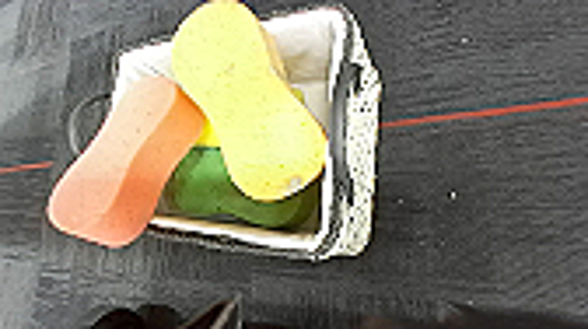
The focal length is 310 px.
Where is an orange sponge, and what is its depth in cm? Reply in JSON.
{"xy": [106, 190], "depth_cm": 35.0}
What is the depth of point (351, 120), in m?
0.344
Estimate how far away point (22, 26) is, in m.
1.046
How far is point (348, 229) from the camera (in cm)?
34.4
